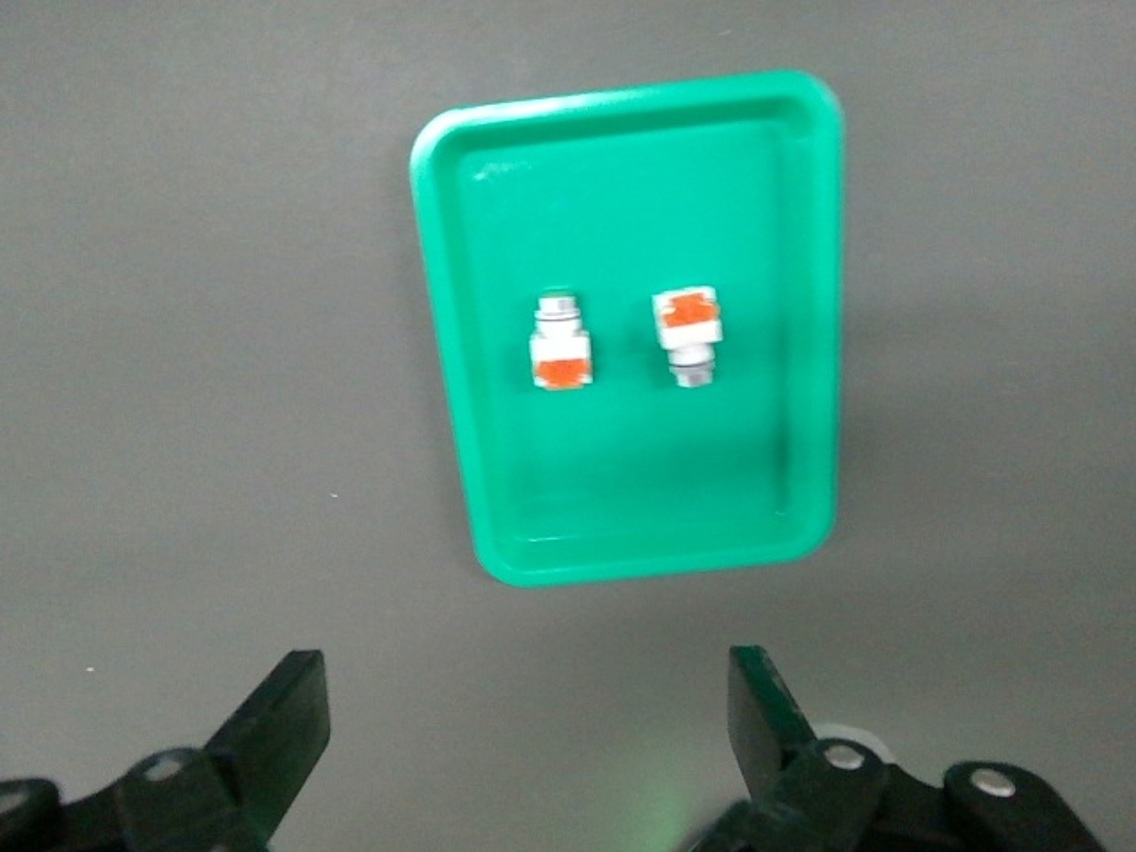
Planning a pinch grasp on the green tray: how wide is it? Give it in centimeters.
=> Roughly 26.5 centimeters.
